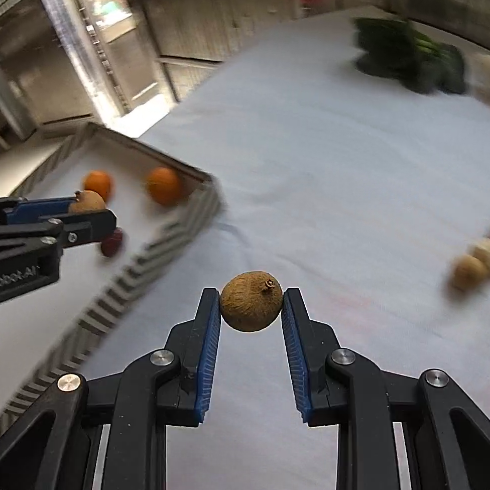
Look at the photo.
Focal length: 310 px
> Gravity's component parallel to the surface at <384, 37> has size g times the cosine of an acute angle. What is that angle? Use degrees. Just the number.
6
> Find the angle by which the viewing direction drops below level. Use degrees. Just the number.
57
